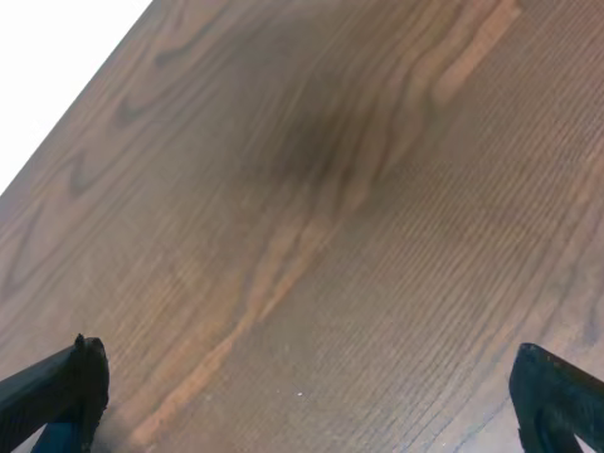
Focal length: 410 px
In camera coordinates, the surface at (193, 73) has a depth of 419 mm.
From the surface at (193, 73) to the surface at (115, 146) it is 114 mm.
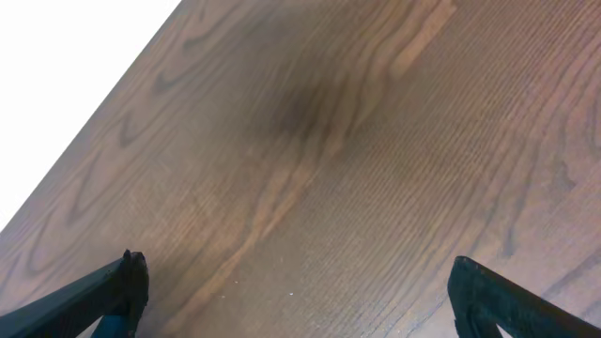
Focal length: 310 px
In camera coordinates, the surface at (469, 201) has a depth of 273 mm.
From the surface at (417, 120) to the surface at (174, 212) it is 303 mm.
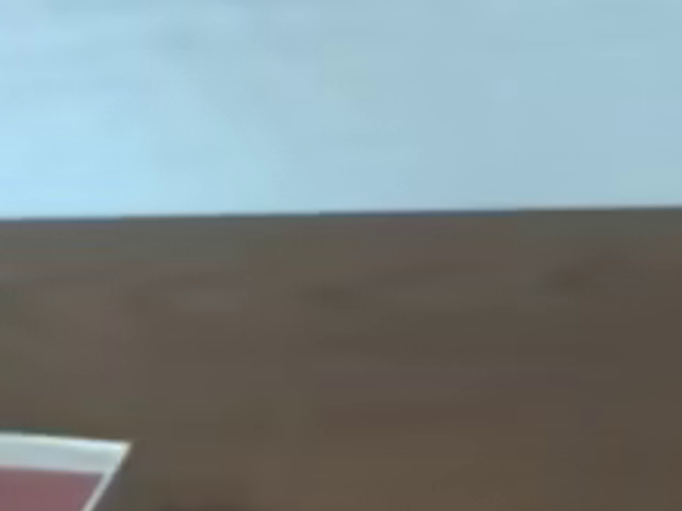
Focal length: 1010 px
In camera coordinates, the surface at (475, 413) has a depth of 450 mm.
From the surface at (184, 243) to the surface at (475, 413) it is 254 mm.
